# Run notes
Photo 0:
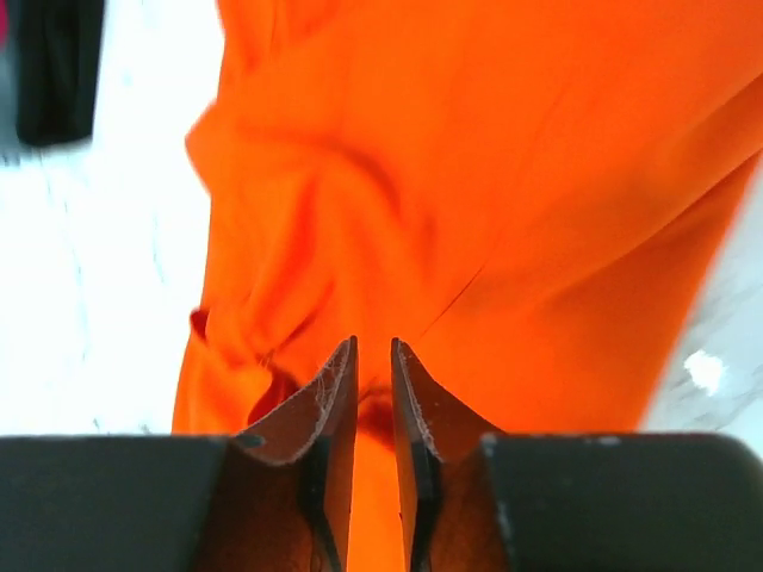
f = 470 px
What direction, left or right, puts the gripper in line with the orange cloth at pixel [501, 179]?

right

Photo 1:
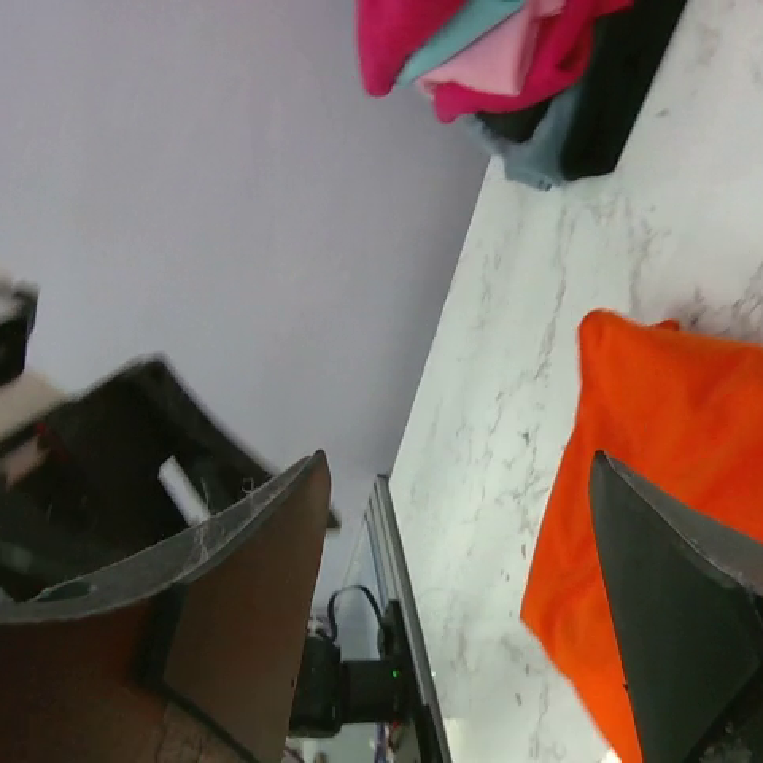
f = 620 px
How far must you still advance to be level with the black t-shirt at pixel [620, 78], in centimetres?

33.2

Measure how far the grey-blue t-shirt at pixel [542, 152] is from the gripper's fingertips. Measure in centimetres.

36.1

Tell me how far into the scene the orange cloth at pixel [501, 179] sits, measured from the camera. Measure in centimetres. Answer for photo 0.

16.8

